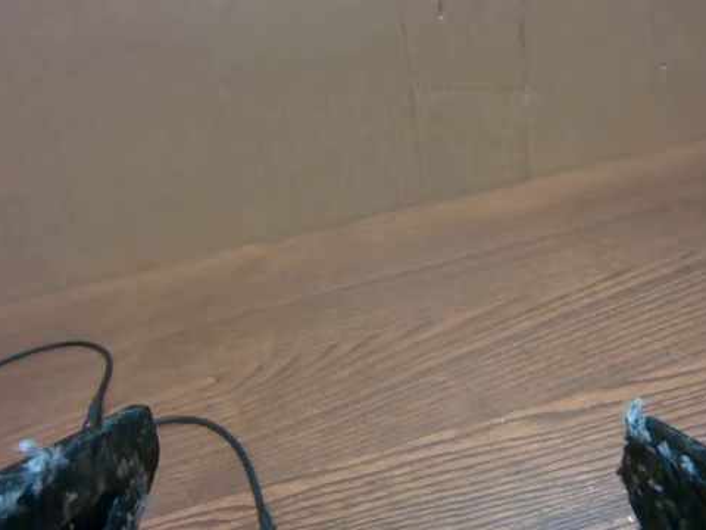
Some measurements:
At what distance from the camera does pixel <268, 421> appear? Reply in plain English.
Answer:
Roughly 34.6 cm from the viewpoint.
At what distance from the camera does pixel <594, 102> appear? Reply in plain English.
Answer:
Roughly 60.1 cm from the viewpoint.
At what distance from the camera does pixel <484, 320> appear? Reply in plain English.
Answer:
Roughly 39.2 cm from the viewpoint.
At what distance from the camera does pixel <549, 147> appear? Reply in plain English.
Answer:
Roughly 62.1 cm from the viewpoint.
